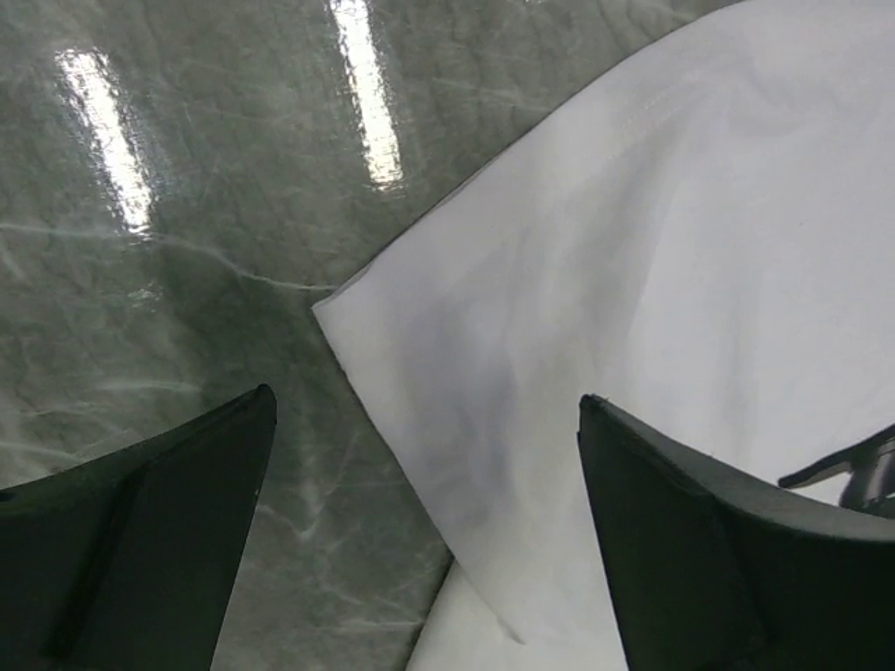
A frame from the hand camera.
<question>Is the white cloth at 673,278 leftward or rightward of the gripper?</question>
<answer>right</answer>
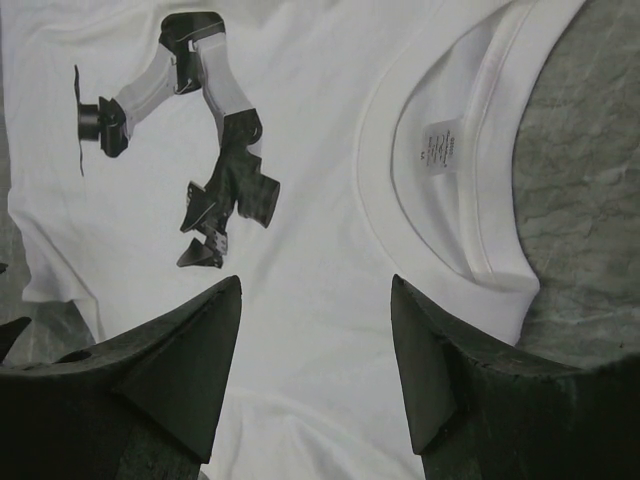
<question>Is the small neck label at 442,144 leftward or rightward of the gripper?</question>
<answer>right</answer>
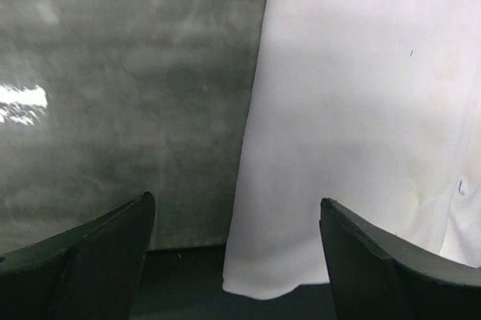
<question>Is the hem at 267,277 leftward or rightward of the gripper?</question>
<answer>right</answer>
